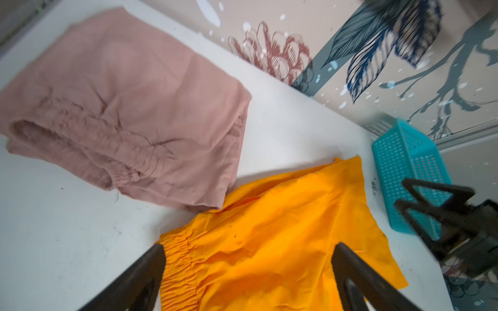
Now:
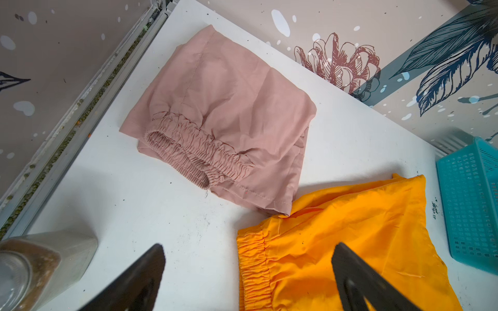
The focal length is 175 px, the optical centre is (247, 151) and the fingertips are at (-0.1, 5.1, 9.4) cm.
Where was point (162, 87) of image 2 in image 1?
[42, 70]
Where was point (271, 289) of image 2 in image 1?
[198, 297]
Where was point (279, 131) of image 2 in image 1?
[208, 118]
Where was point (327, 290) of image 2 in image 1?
[267, 285]
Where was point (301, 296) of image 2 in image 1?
[235, 298]
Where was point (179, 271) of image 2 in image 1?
[71, 301]
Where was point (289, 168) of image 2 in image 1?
[224, 158]
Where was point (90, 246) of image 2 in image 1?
out of view
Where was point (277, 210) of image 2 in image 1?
[207, 204]
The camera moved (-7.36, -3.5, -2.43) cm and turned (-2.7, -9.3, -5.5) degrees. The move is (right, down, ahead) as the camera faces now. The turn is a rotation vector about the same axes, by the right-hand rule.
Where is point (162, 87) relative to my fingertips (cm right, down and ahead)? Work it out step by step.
Same point in image 1: (42, 70)
Lens distortion: small
Without the rotation = (42, 70) rotated by (2.7, 9.3, 5.5) degrees = (103, 57)
Shift in x = 103 - 162 = -59 px
Pixels from centre = 103 - 247 = -144 px
Depth = (focal length × move right - pixels from centre × move ahead) / shift = (175 × (-7.36) - (-144) × (-2.43)) / (-59) = (-1288 - 349.92) / (-59) = -1637.92 / (-59) = 27.8 cm
Right of the camera ≈ -13.6 cm
Down from the camera ≈ -9.4 cm
From the fingertips = (right, down, depth) - fingertips = (-13.6, -9.4, 27.8) - (-0.1, 5.1, 9.4) = (-13.5, -14.5, 18.4) cm
If I closed now, would that point be between the fingertips? no
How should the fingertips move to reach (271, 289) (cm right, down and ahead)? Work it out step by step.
Same point in image 1: (198, 297)
Lens distortion: small
Without the rotation = (198, 297) rotated by (2.7, 9.3, 5.5) degrees = (216, 275)
Shift in x = 216 - 271 = -55 px
Pixels from centre = 216 - 247 = -31 px
Depth = (focal length × move right - pixels from centre × move ahead) / shift = (175 × (-7.36) - (-31) × (-2.43)) / (-55) = (-1288 - 75.33) / (-55) = -1363.33 / (-55) = 24.8 cm
Right of the camera ≈ 3.4 cm
Down from the camera ≈ 18.3 cm
From the fingertips = (right, down, depth) - fingertips = (3.4, 18.3, 24.8) - (-0.1, 5.1, 9.4) = (3.5, 13.2, 15.4) cm
If I closed now, would that point be between the fingertips? no
